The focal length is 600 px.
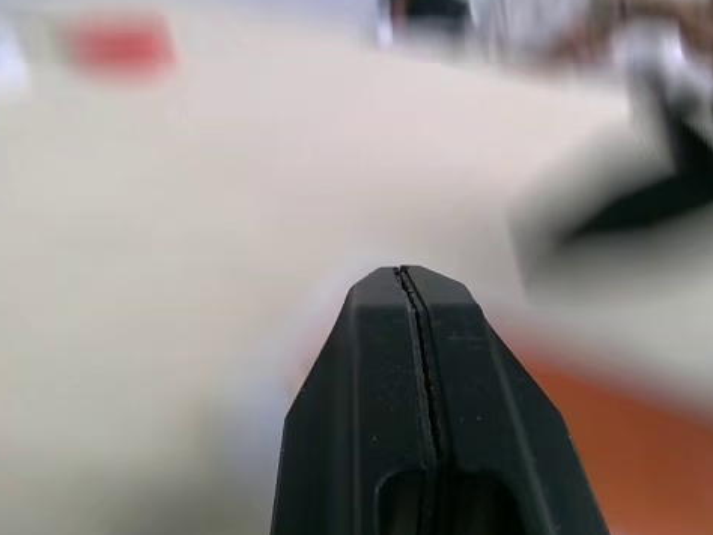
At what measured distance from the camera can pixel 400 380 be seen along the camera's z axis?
0.065 meters

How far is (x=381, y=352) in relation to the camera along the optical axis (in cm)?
6.9

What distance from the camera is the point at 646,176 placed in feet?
0.619

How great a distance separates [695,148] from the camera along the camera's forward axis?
0.605ft

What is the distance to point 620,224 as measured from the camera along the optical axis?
0.191 meters

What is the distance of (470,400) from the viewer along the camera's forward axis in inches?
2.51

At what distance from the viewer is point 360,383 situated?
0.065 metres

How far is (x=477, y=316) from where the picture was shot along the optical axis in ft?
0.244

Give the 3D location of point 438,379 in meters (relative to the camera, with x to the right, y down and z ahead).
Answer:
(0.009, 0.012, 0.066)

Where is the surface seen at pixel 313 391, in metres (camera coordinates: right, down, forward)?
(-0.005, 0.014, 0.069)

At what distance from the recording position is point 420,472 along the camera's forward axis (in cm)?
5.8

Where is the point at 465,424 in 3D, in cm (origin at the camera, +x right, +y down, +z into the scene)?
(1.1, 1.6, 6.1)
